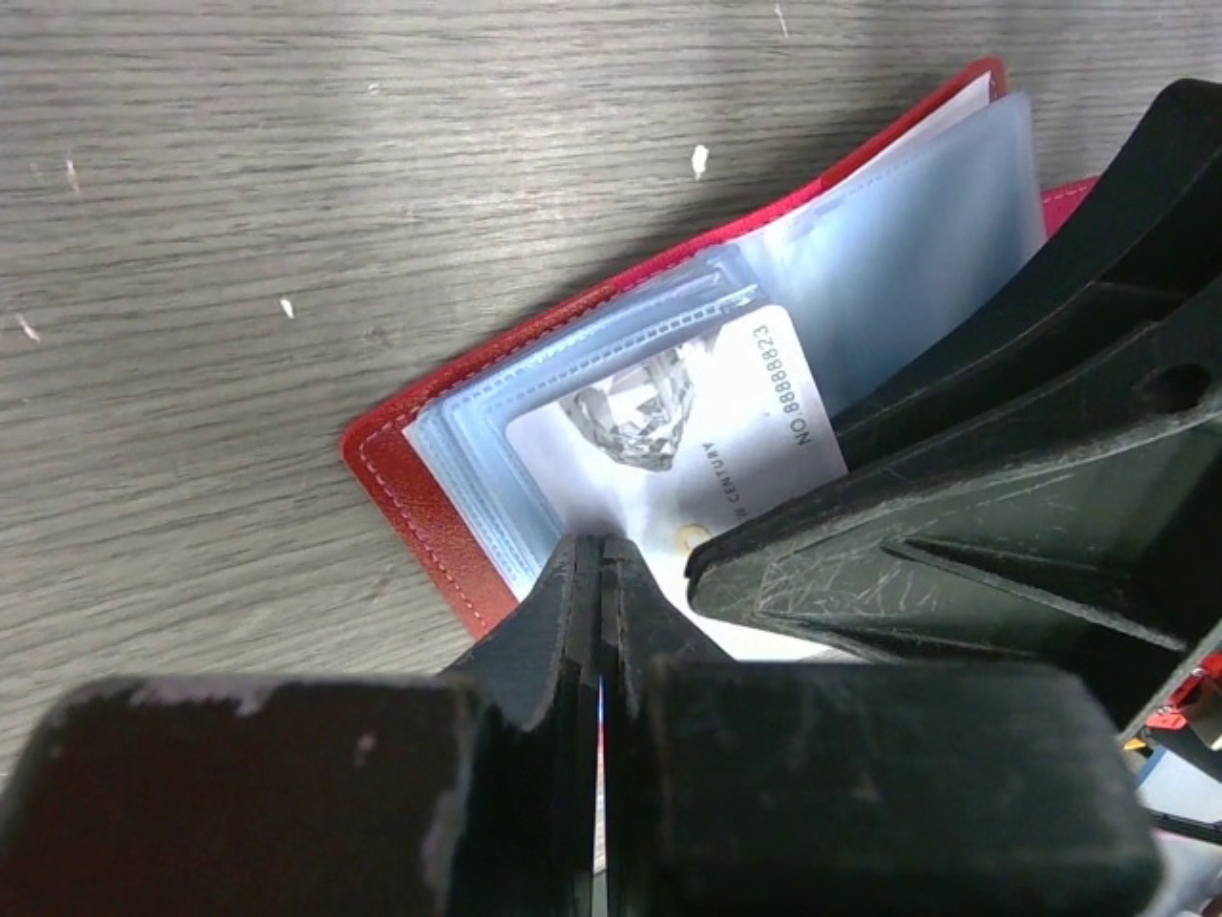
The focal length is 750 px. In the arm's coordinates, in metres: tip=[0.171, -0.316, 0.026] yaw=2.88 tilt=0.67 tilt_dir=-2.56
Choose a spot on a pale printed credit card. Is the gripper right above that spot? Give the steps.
Pale printed credit card: at (697, 438)
Spot straight below the gripper: (562, 522)
Offset right in the picture: about 0.015 m
Offset up in the picture: about 0.025 m
Picture right, in the arm's axes = (cos(yaw), sin(yaw)) = (cos(2.88), sin(2.88)) = (-0.966, 0.259)
Picture up, in the arm's axes = (-sin(yaw), cos(yaw)) = (-0.259, -0.966)
Move = offset right * picture right + offset up * picture up = 0.015 * (-0.966, 0.259) + 0.025 * (-0.259, -0.966) = (-0.021, -0.020) m
Goal = tip + move = (0.171, -0.316) + (-0.021, -0.020) = (0.150, -0.336) m
Distance to move = sqrt((-0.021)^2 + (-0.020)^2) = 0.029 m
Lined up (within 0.02 m)? 0.029 >= 0.02, so no
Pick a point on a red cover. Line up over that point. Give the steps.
Red cover: at (379, 453)
Spot straight below the gripper: (562, 522)
Offset right in the picture: about -0.037 m
Offset up in the picture: about 0.023 m
Picture right, in the arm's axes = (cos(yaw), sin(yaw)) = (cos(2.88), sin(2.88)) = (-0.966, 0.259)
Picture up, in the arm's axes = (-sin(yaw), cos(yaw)) = (-0.259, -0.966)
Move = offset right * picture right + offset up * picture up = -0.037 * (-0.966, 0.259) + 0.023 * (-0.259, -0.966) = (0.030, -0.032) m
Goal = tip + move = (0.171, -0.316) + (0.030, -0.032) = (0.201, -0.348) m
Distance to move = sqrt(0.030^2 + (-0.032)^2) = 0.044 m
Lined up before the move (within 0.02 m)? 0.044 >= 0.02, so no
